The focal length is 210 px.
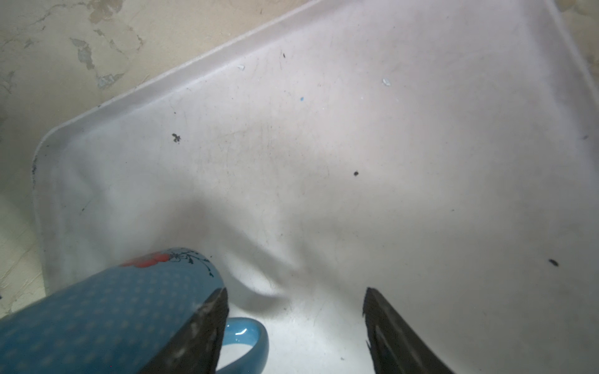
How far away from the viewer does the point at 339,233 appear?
14.0 cm

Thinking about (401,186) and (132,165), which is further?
(132,165)

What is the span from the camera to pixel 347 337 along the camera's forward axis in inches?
5.31

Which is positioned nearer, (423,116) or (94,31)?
(423,116)

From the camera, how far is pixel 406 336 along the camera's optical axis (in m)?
0.067

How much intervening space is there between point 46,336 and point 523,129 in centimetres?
24.5

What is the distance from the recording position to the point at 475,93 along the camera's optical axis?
132mm

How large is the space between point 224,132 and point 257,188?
0.156ft

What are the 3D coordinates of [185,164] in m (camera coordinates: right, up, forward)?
(-0.086, 0.014, 0.164)

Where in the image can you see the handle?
(250, 337)

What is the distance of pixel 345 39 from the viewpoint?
0.149 meters

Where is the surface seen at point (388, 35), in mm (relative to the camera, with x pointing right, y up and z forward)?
(64, 96, 144)

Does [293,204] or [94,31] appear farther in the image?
[94,31]

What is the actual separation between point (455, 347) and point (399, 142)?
0.119 metres

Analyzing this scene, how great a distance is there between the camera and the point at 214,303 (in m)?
0.083

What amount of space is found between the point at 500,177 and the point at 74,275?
12.54 inches

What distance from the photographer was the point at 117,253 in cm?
16.8

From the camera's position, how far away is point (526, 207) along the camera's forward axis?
0.123 meters
